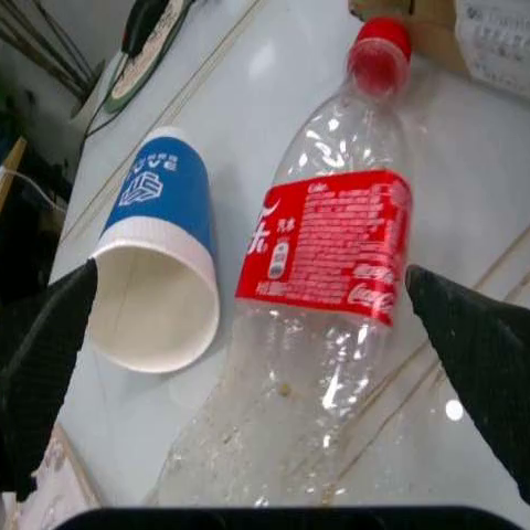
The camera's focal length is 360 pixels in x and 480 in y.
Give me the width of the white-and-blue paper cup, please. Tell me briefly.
Looks like 64 mm.
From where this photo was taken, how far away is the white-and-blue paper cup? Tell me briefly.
It's 238 mm away.
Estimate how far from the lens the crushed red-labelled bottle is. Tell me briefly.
Somewhere near 141 mm.
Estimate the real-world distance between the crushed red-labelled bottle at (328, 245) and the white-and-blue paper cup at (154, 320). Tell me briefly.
Best guess: 134 mm.
